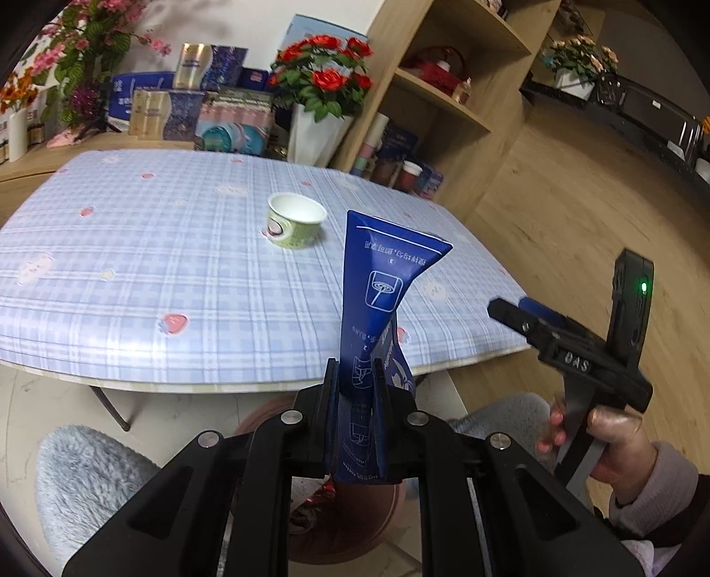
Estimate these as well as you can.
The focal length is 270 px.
<question>How far back from the lens is point (331, 304)? Answer in inches. Answer in a sentence.</question>
<answer>The range from the camera to point (331, 304) is 12.9 in.</answer>
<question>Find the depth of the crumpled blue foil packet at pixel (382, 284). Answer in inches. Answer in a sentence.</question>
<answer>The z-distance from the camera to the crumpled blue foil packet at pixel (382, 284) is 3.6 in.</answer>
<question>Point (306, 146) and the crumpled blue foil packet at pixel (382, 284): distance? Answer in inches. Answer in a sentence.</question>
<answer>In the real scene, point (306, 146) and the crumpled blue foil packet at pixel (382, 284) are separated by 28.3 in, point to point.</answer>
<question>Is it the case that point (524, 282) lies farther from the camera than point (248, 349)? Yes or no?</question>
<answer>Yes</answer>
<question>Quick one: point (306, 146) or point (287, 187), which is farther out from the camera? Answer in a sentence.</question>
<answer>Given point (287, 187) and point (306, 146), the farther one from the lens is point (306, 146).</answer>
<question>Along the viewing direction, how far away is point (298, 357)? Answer in inches. Answer in a sentence.</question>
<answer>The camera sees point (298, 357) at a depth of 10.4 in.</answer>
